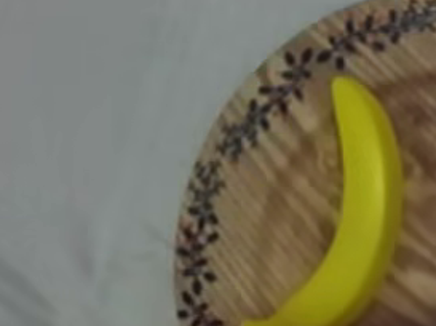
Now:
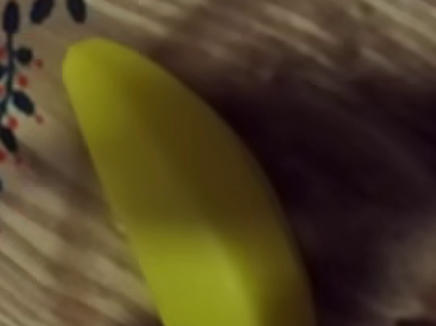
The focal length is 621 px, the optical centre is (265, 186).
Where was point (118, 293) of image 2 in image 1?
[304, 197]
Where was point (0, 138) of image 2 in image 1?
[279, 106]
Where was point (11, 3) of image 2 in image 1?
[309, 49]
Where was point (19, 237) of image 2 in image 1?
[267, 154]
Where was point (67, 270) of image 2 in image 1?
[284, 178]
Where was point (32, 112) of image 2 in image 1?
[301, 99]
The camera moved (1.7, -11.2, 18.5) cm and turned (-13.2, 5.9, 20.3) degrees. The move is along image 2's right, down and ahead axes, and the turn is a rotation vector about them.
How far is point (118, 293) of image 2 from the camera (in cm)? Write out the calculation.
In image 1: (304, 197)
Lens distortion: too large to triangulate
Estimated depth: about 18.1 cm
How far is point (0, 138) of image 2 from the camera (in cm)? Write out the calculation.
In image 1: (279, 106)
Lens distortion: too large to triangulate
Estimated depth: about 17.1 cm
